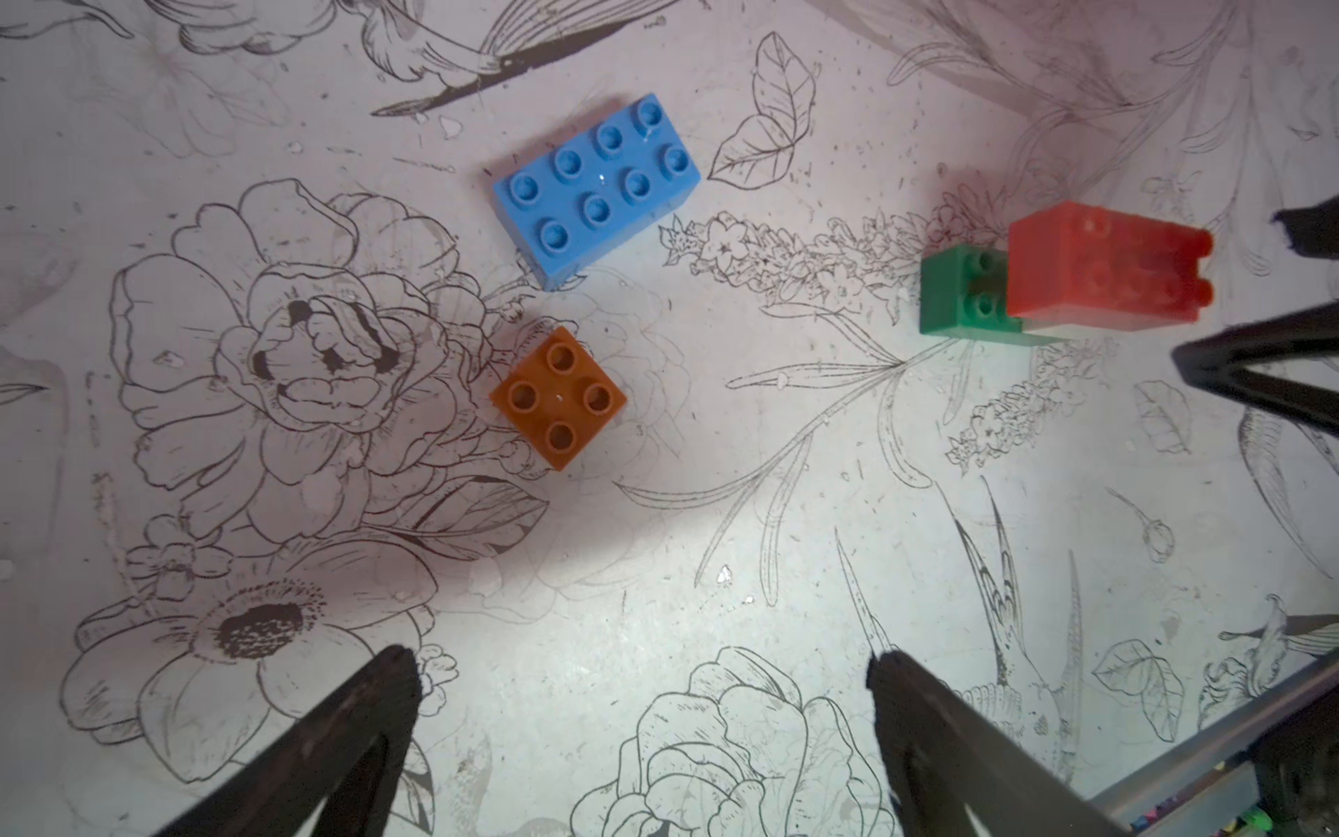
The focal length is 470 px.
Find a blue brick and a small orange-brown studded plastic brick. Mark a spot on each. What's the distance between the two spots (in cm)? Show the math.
Blue brick: pixel (607, 184), depth: about 15.5 cm
Small orange-brown studded plastic brick: pixel (560, 399), depth: about 14.9 cm
Difference in the image plane: about 6.8 cm
Depth difference = 15.5 - 14.9 = 0.6 cm
Total distance = sqrt(difference in the image plane^2 + depth difference^2) = sqrt(6.8^2 + 0.6^2) = 6.8 cm
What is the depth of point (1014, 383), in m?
0.22
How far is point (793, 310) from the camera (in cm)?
19.3
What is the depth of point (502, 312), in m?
0.17
